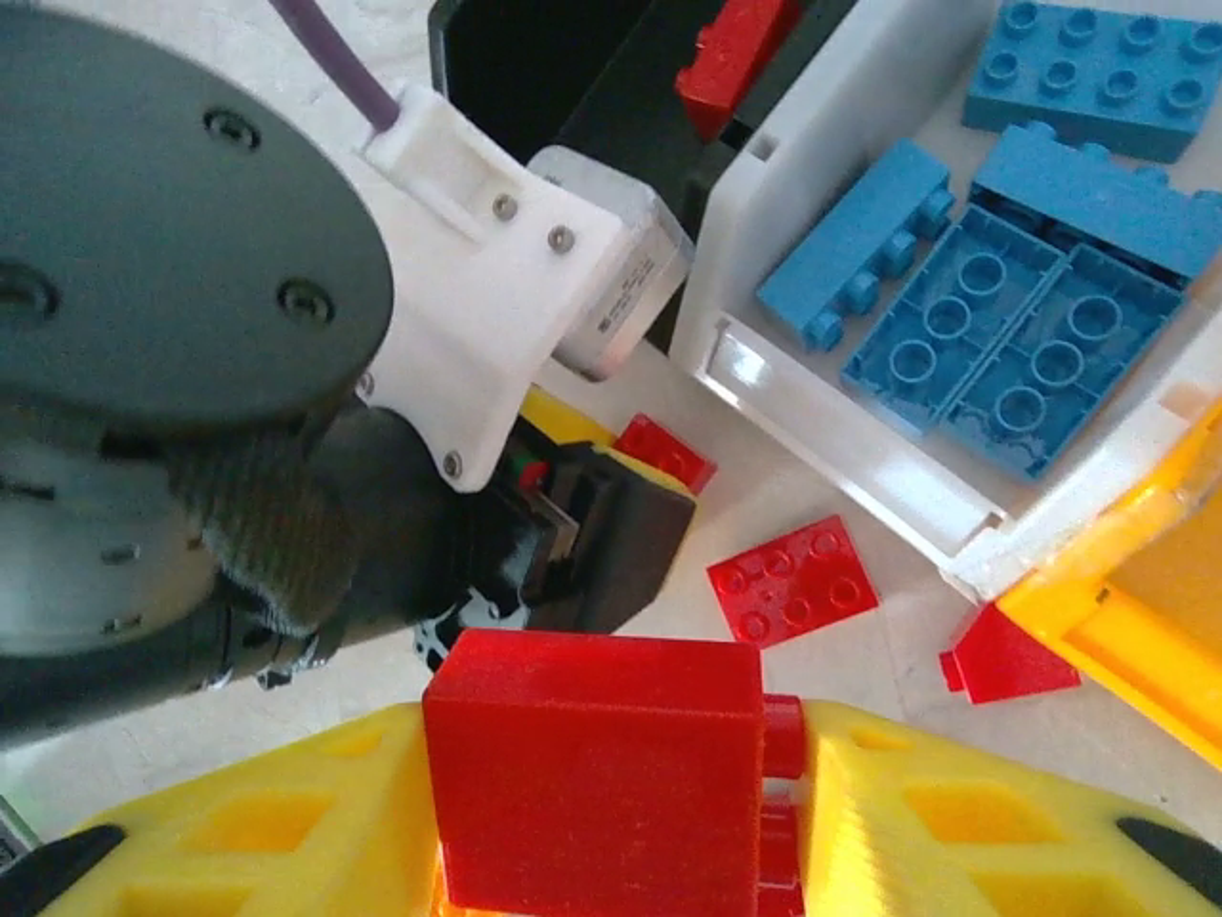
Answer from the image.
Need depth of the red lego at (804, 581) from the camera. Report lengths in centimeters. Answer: It's about 24.6 centimetres away.
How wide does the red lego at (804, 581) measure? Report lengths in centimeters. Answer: Close to 3.0 centimetres.
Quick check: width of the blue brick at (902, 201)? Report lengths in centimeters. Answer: About 3.0 centimetres across.
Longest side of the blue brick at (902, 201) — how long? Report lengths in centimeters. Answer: It comes to about 6.5 centimetres.
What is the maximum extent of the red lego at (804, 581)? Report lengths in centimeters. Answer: I make the red lego at (804, 581) about 4.7 centimetres.
